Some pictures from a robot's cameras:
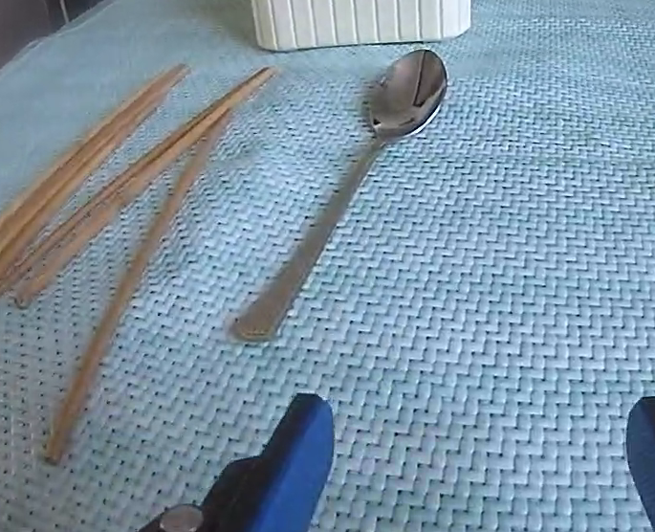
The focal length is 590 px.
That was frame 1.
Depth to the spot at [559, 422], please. about 16.2 centimetres
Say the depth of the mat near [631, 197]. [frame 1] about 23.4 centimetres
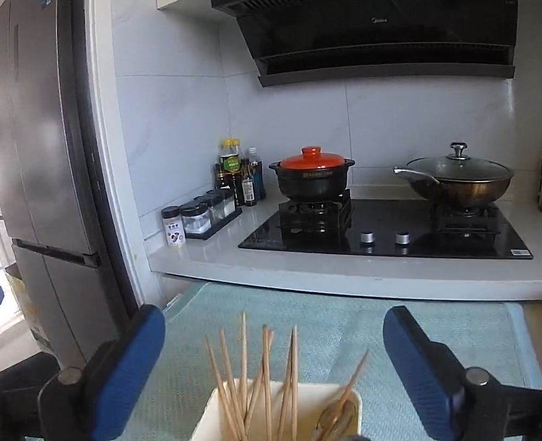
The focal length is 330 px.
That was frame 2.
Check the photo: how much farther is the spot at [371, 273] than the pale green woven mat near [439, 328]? about 13.0 centimetres
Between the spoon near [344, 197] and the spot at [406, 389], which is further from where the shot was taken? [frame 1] the spoon near [344, 197]
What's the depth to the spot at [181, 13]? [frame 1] about 54.9 centimetres
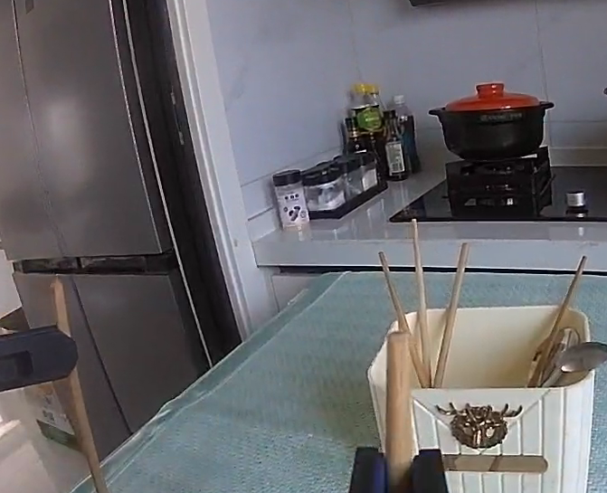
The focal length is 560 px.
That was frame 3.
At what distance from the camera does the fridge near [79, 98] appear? about 115.1 centimetres
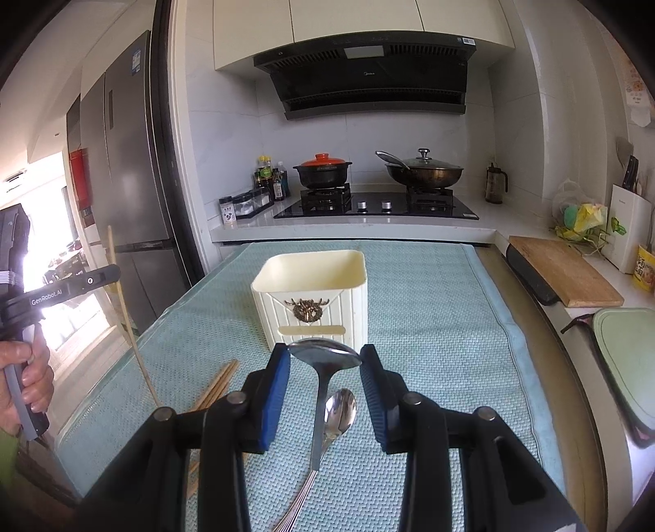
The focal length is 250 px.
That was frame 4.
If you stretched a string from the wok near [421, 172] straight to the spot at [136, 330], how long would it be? about 210.8 centimetres
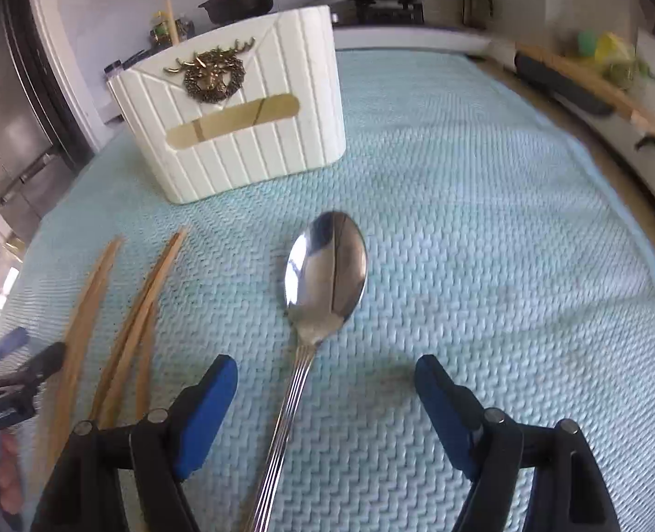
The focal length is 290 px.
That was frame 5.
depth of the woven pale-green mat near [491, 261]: about 14.6 centimetres
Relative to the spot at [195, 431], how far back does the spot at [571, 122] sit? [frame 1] about 10.5 centimetres
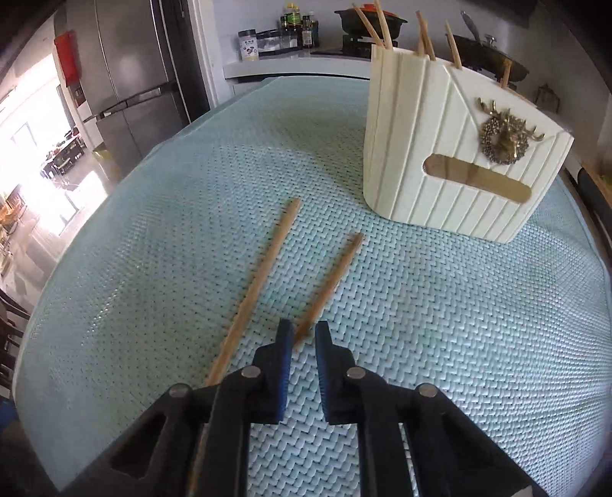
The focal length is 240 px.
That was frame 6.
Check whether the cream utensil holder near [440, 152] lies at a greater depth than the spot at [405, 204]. no
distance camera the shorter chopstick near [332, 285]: about 14.9 centimetres
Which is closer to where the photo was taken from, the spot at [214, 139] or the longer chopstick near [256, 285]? the longer chopstick near [256, 285]
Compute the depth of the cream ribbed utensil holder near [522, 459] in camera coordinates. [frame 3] about 35.1 centimetres
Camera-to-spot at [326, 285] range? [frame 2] about 70.7 centimetres
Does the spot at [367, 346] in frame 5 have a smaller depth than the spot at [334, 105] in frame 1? yes
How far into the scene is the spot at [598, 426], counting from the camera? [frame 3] about 44.8 centimetres
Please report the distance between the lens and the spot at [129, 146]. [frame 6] about 86.4 centimetres
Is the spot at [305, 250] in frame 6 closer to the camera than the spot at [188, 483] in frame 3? yes
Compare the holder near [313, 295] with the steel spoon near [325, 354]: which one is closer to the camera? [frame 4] the steel spoon
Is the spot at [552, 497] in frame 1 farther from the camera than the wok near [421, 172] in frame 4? no
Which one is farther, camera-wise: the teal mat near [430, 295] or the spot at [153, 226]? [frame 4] the spot at [153, 226]
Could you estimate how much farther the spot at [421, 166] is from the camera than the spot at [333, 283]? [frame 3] about 51.4 centimetres
